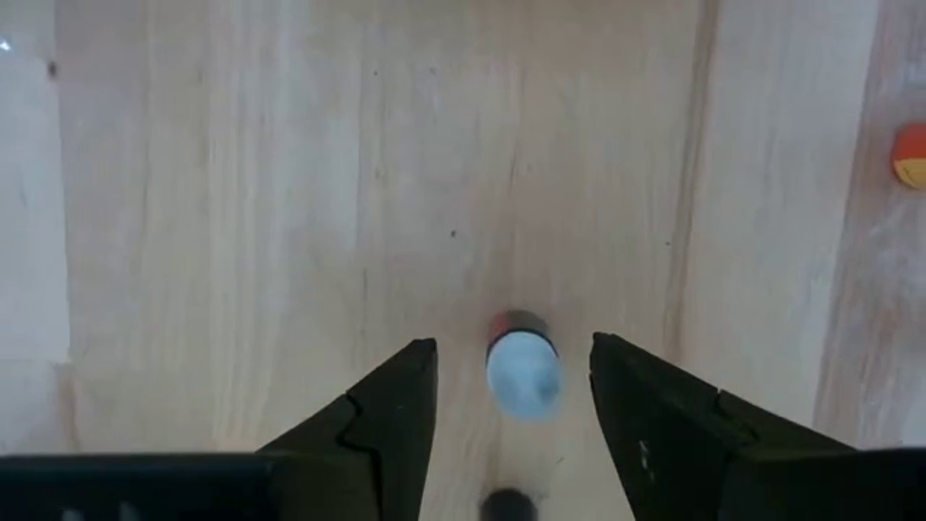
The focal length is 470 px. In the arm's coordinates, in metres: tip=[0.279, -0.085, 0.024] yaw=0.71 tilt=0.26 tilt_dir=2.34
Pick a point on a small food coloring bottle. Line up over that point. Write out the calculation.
Small food coloring bottle: pixel (523, 372)
Going straight down, the gripper lands at: (509, 344)
Error right in the picture ≈ 0.003 m
Error up in the picture ≈ -0.005 m
Picture right, in the arm's axes = (cos(yaw), sin(yaw)) = (cos(0.71), sin(0.71)) = (0.758, 0.652)
Picture up, in the arm's axes = (-sin(yaw), cos(yaw)) = (-0.652, 0.758)
Move = error right × picture right + error up × picture up = 0.003 × (0.758, 0.652) + (-0.005) × (-0.652, 0.758) = (0.006, -0.002) m
Goal = tip + move = (0.279, -0.085) + (0.006, -0.002) = (0.285, -0.087) m
Length of the move = √(0.006² + (-0.002)²) = 0.006 m
Lined up before the move (within 0.02 m)? 0.006 < 0.02, so yes
